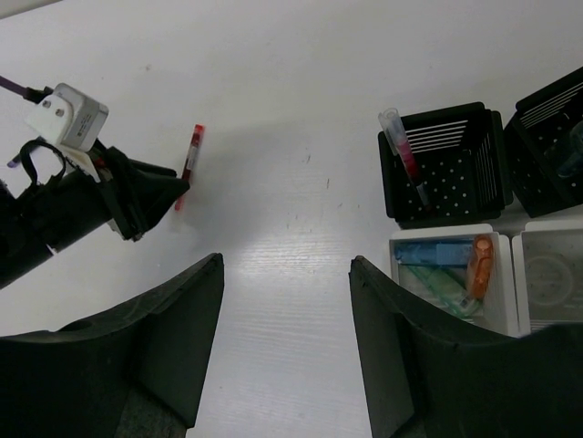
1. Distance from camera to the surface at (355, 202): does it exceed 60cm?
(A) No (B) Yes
A
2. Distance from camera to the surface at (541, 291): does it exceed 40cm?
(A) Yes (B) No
B
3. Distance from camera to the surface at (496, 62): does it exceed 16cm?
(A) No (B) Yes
B
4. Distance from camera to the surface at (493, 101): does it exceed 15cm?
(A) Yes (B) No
A
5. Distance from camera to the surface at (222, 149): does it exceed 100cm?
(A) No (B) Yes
A
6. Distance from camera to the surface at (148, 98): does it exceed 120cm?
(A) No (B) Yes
A
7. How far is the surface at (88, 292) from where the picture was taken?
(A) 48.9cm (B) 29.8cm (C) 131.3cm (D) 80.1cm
A
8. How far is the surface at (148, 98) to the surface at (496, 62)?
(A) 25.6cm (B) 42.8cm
B
